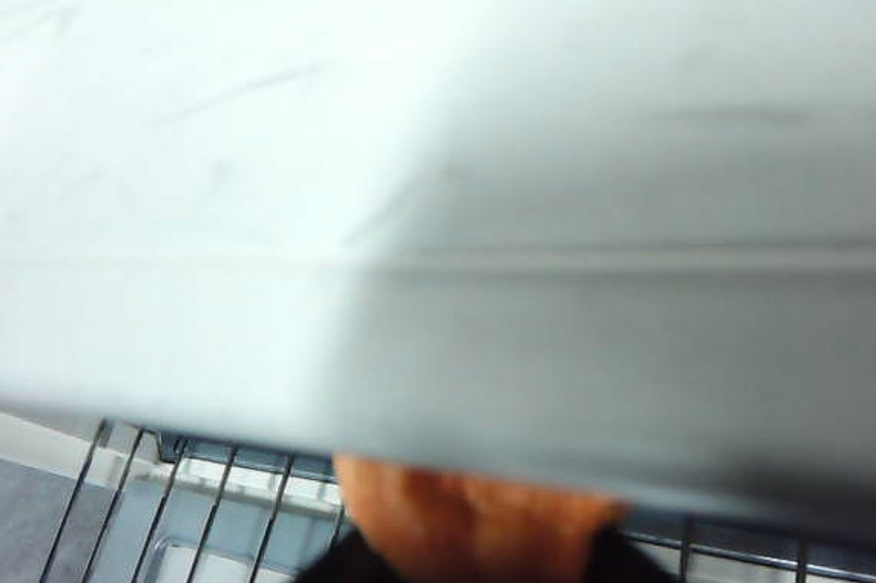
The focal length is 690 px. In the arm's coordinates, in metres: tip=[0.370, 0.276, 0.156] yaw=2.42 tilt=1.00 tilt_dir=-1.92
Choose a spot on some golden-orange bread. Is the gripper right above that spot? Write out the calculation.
Golden-orange bread: pixel (491, 546)
Spot straight below the gripper: (484, 518)
Gap right in the picture ≈ 0.019 m
Gap up in the picture ≈ -0.015 m
Picture right, in the arm's axes = (cos(yaw), sin(yaw)) = (cos(2.42), sin(2.42)) = (-0.751, 0.661)
Picture up, in the arm's axes = (-sin(yaw), cos(yaw)) = (-0.661, -0.751)
Move = gap right × picture right + gap up × picture up = 0.019 × (-0.751, 0.661) + (-0.015) × (-0.661, -0.751) = (-0.004, 0.024) m
New position = tip + move = (0.370, 0.276) + (-0.004, 0.024) = (0.366, 0.300) m
Distance to move = √((-0.004)² + 0.024²) = 0.024 m
Lined up (within 0.02 m)? 0.024 ≥ 0.02, so no
